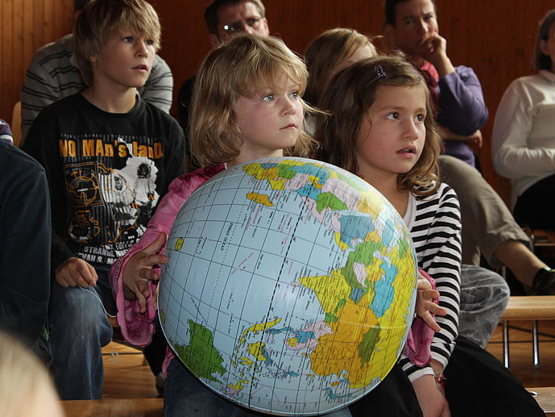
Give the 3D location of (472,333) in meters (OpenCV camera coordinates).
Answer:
(0.61, 0.39, 2.56)

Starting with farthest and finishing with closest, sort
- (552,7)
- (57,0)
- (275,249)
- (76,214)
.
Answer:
(57,0), (552,7), (76,214), (275,249)

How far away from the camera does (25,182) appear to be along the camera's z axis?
2.07 m

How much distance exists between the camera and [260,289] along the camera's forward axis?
135 cm

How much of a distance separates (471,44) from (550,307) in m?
4.32

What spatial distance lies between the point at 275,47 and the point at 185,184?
1.37ft

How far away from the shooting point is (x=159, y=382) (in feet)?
9.64

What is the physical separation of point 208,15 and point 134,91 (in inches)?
57.8

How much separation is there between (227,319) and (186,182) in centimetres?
70

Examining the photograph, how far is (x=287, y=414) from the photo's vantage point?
1.47 meters

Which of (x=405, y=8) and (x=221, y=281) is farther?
(x=405, y=8)

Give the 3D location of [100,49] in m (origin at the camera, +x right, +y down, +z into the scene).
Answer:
(-0.63, -0.56, 2.86)

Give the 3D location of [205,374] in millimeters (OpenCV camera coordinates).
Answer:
(-131, 299, 1460)

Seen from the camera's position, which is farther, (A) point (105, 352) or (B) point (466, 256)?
(A) point (105, 352)

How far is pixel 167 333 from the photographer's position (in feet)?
5.05

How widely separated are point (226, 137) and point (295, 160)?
1.68 ft

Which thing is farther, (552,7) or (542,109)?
(552,7)

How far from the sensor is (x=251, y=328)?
136 centimetres

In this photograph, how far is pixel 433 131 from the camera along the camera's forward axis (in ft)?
7.64

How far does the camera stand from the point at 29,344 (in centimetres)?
203

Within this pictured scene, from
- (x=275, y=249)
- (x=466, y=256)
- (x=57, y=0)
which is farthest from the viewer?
(x=57, y=0)

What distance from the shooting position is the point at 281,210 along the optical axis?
4.58 feet

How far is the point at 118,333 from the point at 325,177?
6.30 ft
